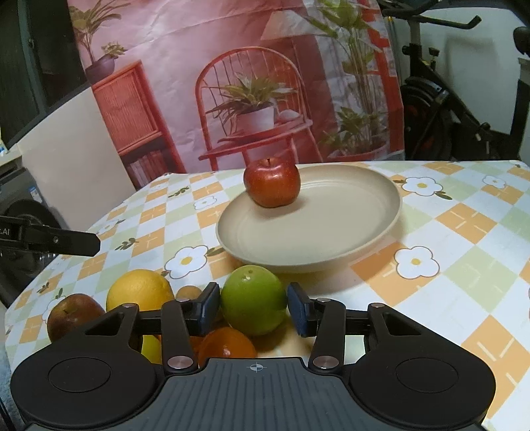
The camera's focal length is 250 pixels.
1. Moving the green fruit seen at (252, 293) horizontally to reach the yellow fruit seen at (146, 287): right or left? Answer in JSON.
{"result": "left"}
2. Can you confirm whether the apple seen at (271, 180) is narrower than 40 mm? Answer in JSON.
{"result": false}
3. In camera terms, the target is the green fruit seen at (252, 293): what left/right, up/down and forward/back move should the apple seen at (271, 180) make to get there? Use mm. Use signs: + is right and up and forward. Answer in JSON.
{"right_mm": -20, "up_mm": -91, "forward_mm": -138}
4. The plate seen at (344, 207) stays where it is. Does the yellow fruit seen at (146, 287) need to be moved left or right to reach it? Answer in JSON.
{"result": "right"}
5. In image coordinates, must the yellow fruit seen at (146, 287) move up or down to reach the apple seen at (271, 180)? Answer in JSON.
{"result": "up"}
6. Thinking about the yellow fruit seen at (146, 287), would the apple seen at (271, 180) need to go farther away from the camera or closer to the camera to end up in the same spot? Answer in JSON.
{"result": "closer"}
